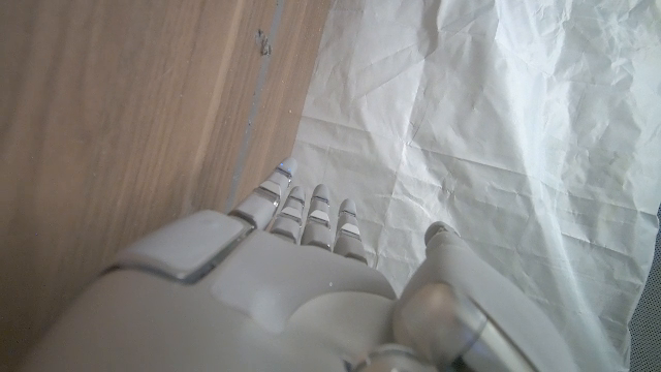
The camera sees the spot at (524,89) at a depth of 50.9 cm.
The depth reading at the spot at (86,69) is 10.0 cm.
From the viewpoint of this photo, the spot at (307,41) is 43.3 cm away.
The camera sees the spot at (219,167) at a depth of 23.4 cm.
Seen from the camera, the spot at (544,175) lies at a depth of 52.2 cm.
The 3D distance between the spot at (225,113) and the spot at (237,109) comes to 2.3 cm.
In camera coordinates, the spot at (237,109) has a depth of 23.8 cm.
